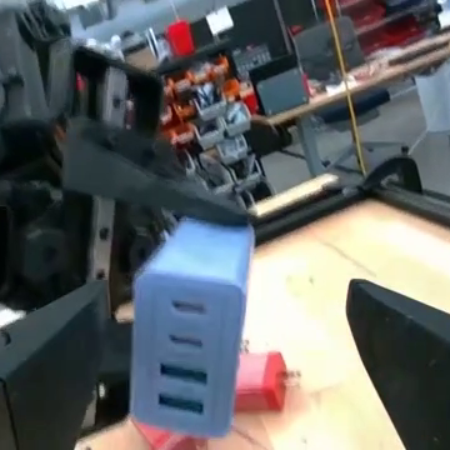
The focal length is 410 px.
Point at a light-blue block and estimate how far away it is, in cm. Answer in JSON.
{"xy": [190, 285], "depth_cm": 9.6}
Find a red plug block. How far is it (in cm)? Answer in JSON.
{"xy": [263, 374], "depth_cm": 34.3}
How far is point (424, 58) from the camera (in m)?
2.127
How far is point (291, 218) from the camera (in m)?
0.635
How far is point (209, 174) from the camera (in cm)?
226.5
